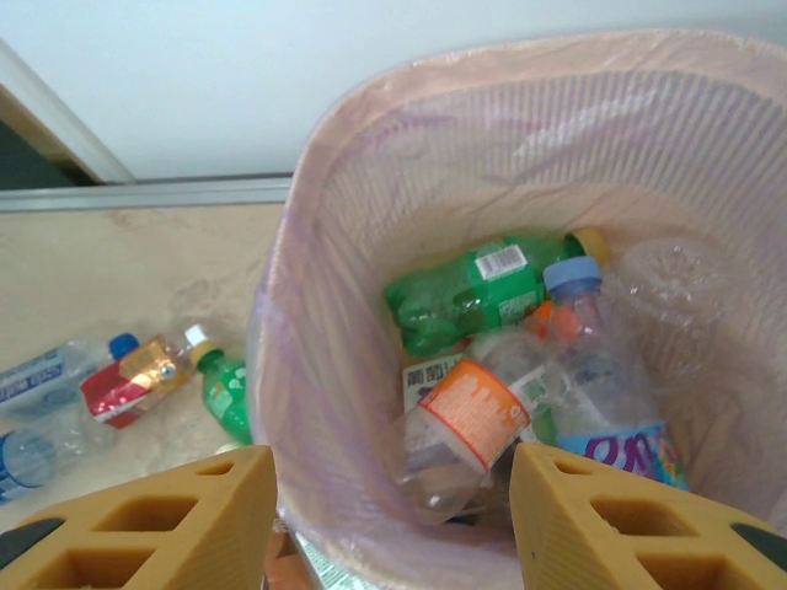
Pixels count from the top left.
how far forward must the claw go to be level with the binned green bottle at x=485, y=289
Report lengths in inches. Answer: Something like 8.8 inches.
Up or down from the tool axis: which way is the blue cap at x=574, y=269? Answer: Move down.
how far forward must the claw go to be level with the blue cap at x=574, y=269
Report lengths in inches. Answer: Something like 7.6 inches.
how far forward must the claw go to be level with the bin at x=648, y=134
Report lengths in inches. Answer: Something like 8.7 inches.
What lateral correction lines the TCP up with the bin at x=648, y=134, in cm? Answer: About 14.5 centimeters right.
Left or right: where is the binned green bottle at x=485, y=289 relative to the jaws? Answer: Right for the binned green bottle at x=485, y=289.
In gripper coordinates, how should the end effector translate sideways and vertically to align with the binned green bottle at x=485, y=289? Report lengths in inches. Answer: Shift 2.4 inches right and 2.9 inches down.
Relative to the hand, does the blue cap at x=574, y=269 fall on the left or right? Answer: I'm going with right.
